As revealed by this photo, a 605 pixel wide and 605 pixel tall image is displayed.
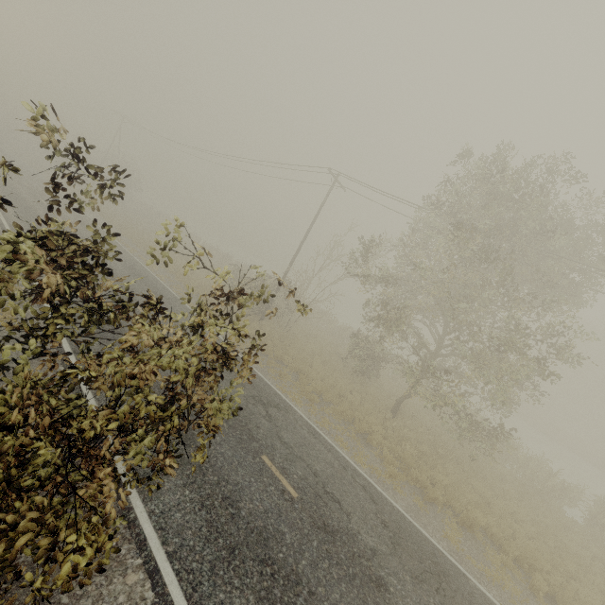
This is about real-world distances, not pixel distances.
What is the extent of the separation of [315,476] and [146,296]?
307 inches

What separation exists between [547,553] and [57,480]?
16832 millimetres

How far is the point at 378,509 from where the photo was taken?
934cm

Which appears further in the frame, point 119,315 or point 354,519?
point 354,519

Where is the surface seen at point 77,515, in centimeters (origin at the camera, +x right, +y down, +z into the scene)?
(-267, 254, 360)

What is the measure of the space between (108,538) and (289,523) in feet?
17.2

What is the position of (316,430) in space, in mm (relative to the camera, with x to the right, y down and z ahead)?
(544, 5088, 12016)

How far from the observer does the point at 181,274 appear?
2445cm

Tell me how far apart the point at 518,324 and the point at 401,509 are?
8.14 metres

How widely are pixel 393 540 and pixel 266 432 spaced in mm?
4717

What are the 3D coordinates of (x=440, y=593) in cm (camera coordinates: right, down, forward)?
(340, 719, 748)

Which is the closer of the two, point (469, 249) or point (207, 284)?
point (469, 249)

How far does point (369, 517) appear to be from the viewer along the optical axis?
28.8 feet

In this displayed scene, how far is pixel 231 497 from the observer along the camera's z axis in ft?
23.7

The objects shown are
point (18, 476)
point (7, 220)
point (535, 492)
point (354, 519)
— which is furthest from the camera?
point (7, 220)

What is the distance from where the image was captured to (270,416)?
11.3 metres

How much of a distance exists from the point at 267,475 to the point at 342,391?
31.1 ft

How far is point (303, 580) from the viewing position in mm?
6180

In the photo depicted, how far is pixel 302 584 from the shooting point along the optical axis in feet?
20.0

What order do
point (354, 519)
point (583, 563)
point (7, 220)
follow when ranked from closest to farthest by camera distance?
point (354, 519) < point (583, 563) < point (7, 220)
